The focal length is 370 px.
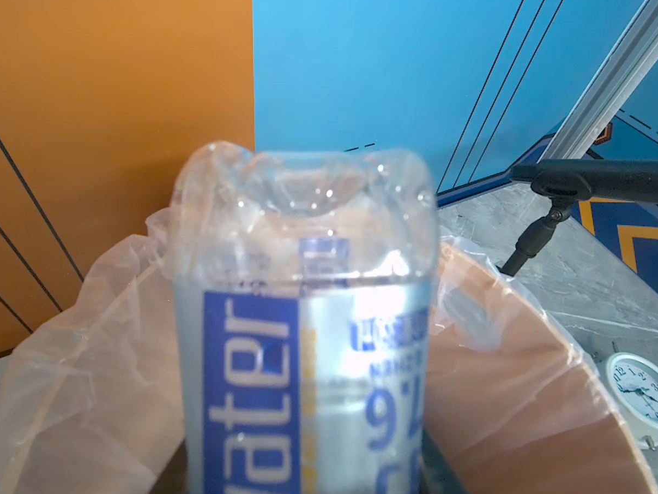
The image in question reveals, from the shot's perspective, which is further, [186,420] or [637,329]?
[637,329]

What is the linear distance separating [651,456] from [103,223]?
634 millimetres

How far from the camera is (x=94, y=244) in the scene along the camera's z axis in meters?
0.37

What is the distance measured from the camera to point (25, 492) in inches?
4.69

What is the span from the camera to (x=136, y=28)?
24.5 cm

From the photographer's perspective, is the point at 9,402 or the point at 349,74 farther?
the point at 349,74

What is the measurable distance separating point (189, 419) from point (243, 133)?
1.076ft

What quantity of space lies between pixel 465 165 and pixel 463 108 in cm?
13.2

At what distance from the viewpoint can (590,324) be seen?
54.0 centimetres

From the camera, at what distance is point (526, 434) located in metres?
0.19

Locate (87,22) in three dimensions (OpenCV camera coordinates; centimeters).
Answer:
(-16.5, -14.3, 22.9)

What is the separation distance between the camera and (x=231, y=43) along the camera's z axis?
28.5cm

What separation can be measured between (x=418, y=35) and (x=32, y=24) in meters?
0.33

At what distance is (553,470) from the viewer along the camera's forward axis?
17.9cm

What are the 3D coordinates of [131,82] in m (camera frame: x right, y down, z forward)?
(-0.156, -0.121, 0.270)

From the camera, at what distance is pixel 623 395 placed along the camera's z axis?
436mm

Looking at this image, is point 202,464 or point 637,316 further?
point 637,316

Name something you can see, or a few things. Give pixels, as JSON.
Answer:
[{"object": "blue label", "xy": [302, 353]}]
